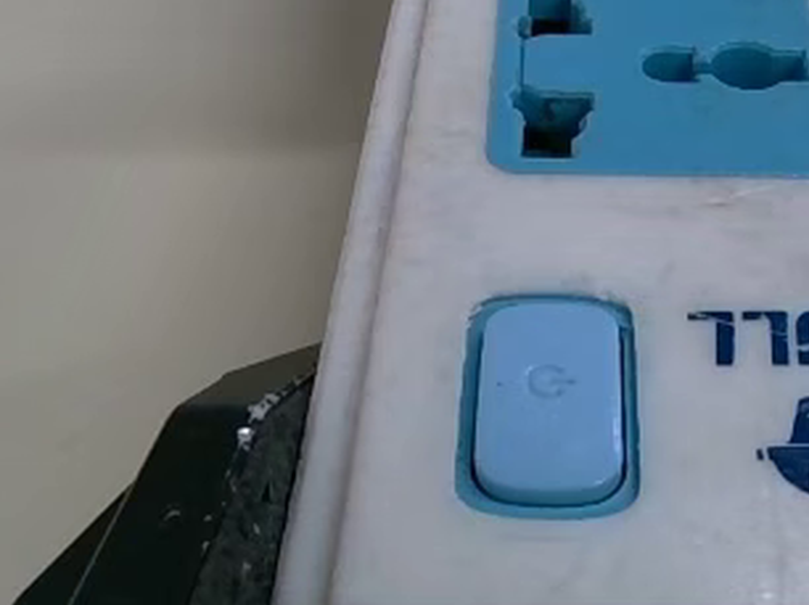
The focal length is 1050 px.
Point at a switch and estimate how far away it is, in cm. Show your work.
Position in the image: (551, 371)
Edges: (477, 402), (622, 402)
Size in the image = 622 - 477 = 145 px
Physical size ≈ 1.0 cm
Distance from the camera = focal length * physical size / size in the image = 1050 * 1.0 / 145 = 7.2 cm
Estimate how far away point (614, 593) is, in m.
0.067
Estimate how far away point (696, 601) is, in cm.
6.7
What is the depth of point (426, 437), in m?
0.074
